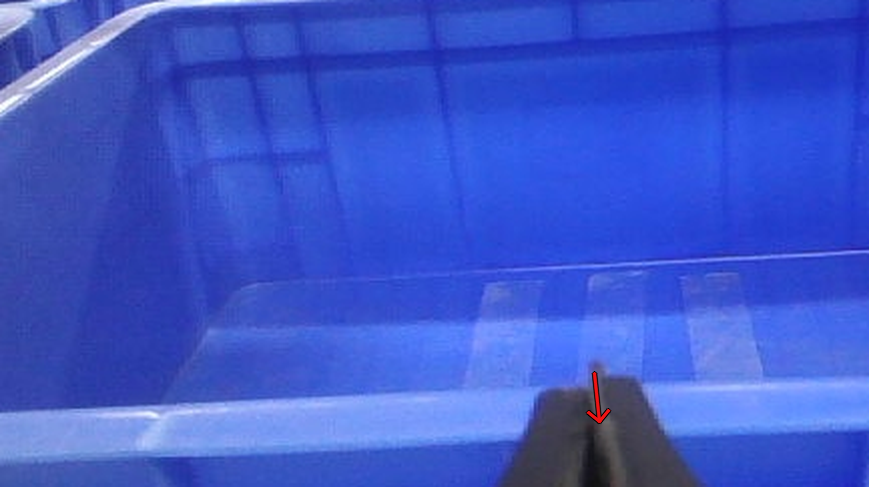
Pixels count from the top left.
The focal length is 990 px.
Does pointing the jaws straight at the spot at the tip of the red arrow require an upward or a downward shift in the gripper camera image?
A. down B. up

B. up

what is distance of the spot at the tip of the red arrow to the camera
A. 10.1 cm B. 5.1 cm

A. 10.1 cm

